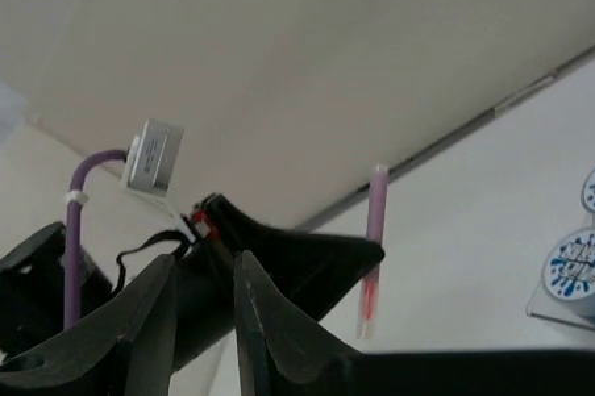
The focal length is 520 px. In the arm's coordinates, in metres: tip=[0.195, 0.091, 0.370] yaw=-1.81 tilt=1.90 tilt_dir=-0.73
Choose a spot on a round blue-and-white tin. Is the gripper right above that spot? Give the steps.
Round blue-and-white tin: pixel (594, 267)
Where the gripper would land: below the picture
Error right in the picture ≈ 0.080 m
Error up in the picture ≈ 0.190 m
Picture right, in the arm's axes = (cos(yaw), sin(yaw)) = (cos(-1.81), sin(-1.81)) = (-0.237, -0.972)
Picture up, in the arm's axes = (-sin(yaw), cos(yaw)) = (0.972, -0.237)
Move = error right * picture right + error up * picture up = 0.080 * (-0.237, -0.972) + 0.190 * (0.972, -0.237) = (0.166, -0.123) m
Goal = tip + move = (0.195, 0.091) + (0.166, -0.123) = (0.361, -0.032) m
Length of the move = sqrt(0.166^2 + (-0.123)^2) = 0.207 m
Lined up (within 0.02 m)? 0.207 >= 0.02, so no
